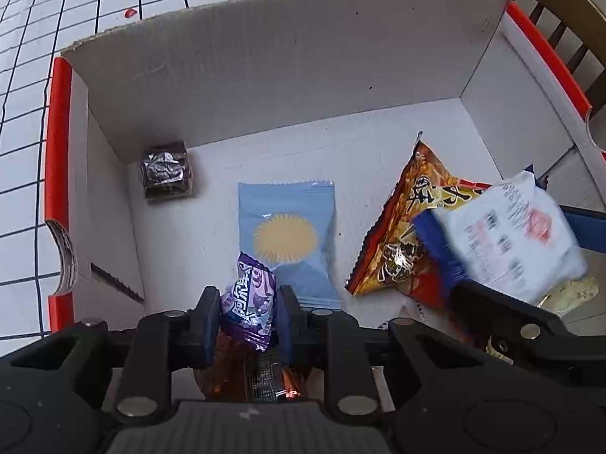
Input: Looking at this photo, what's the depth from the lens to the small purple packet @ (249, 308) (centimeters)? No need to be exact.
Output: Roughly 14 cm
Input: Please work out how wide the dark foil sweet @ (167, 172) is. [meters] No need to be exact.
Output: Roughly 0.03 m
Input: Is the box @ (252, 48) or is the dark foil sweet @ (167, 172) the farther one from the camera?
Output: The dark foil sweet
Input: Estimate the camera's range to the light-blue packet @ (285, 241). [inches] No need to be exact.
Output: Roughly 8 in
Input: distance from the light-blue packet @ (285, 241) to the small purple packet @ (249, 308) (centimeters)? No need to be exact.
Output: Roughly 7 cm
